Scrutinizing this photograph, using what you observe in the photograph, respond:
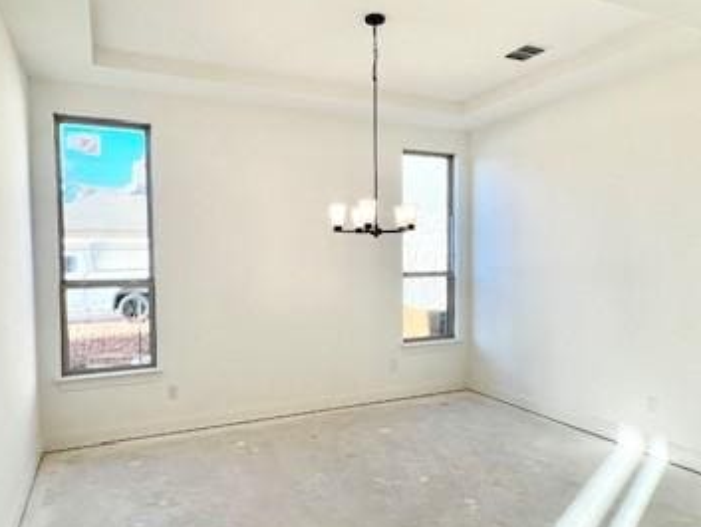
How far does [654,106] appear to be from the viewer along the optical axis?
3.84 m

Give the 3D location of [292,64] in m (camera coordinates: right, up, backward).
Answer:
(-0.42, 1.45, -4.12)

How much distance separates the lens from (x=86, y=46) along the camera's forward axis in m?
3.39

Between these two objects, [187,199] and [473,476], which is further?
[187,199]

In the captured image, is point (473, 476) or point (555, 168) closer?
point (473, 476)

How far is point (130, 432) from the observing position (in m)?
4.27

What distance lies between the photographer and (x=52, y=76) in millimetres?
3973

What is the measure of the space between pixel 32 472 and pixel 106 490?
55 centimetres

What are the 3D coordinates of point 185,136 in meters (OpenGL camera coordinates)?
(-1.32, 1.01, -4.48)

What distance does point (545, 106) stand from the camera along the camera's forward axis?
4721 mm

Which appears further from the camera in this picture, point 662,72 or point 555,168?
point 555,168

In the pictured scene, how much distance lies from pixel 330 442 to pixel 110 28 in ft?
10.4

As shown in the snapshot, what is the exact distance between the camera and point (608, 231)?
13.8 ft

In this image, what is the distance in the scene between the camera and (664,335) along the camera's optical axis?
380 centimetres

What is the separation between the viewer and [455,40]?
3.63 meters

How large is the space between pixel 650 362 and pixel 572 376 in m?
0.71

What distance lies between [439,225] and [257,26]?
9.61 feet

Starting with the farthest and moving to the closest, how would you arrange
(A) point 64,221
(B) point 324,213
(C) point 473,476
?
(B) point 324,213, (A) point 64,221, (C) point 473,476

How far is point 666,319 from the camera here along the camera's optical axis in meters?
3.79

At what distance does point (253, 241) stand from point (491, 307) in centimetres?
240

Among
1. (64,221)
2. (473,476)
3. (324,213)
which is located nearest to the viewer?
(473,476)

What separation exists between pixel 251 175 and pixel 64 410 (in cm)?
233

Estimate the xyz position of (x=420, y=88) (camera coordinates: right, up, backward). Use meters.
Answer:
(0.58, 1.46, -4.68)
